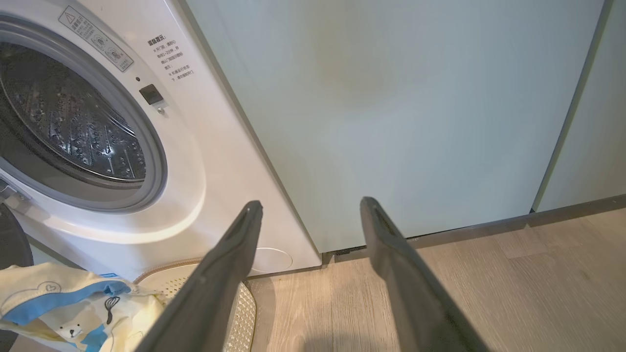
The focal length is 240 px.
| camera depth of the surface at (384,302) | 48.5 centimeters |
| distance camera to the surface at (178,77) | 27.0 centimeters |
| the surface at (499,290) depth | 44.4 centimeters |
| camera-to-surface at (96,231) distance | 49.0 centimeters |
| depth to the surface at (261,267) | 55.7 centimeters |
